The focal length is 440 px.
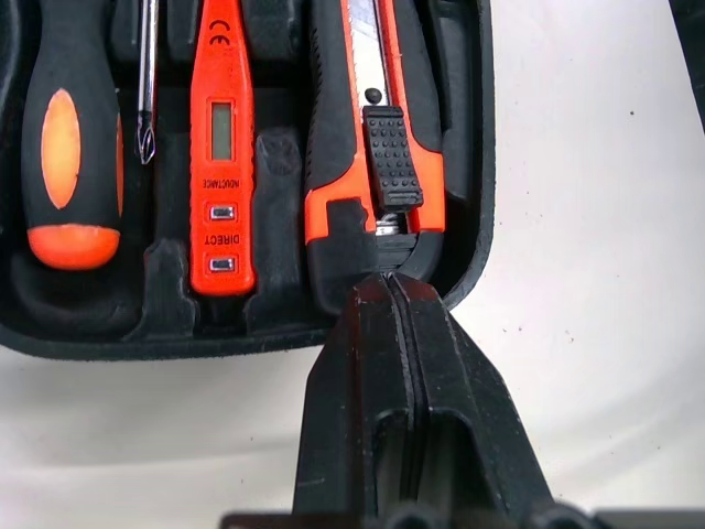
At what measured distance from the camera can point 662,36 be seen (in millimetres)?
157

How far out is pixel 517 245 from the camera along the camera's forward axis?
138 millimetres

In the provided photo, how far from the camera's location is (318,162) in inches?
4.29

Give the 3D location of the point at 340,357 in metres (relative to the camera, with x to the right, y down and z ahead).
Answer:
(-0.002, 0.015, 0.070)

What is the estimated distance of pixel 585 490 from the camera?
132 mm

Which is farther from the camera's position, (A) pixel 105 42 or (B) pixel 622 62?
(B) pixel 622 62

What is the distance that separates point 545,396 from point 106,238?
13.2cm

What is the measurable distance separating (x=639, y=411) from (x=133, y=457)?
151 mm

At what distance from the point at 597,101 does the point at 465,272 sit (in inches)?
3.49

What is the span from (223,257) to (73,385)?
0.054 metres

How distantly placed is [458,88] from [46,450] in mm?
148

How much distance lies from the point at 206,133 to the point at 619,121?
137 mm

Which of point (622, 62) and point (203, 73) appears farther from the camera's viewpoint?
point (622, 62)

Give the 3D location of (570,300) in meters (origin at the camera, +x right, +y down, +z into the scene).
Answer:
(0.070, 0.011, 0.139)

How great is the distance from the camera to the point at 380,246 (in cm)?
10.9

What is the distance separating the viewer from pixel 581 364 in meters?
0.137

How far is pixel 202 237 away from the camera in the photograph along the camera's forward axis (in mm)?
109

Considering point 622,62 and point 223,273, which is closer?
point 223,273

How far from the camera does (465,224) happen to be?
119 mm

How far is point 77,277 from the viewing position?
11.0cm

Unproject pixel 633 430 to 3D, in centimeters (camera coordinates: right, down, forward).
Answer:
(8.9, 5.3, 13.6)
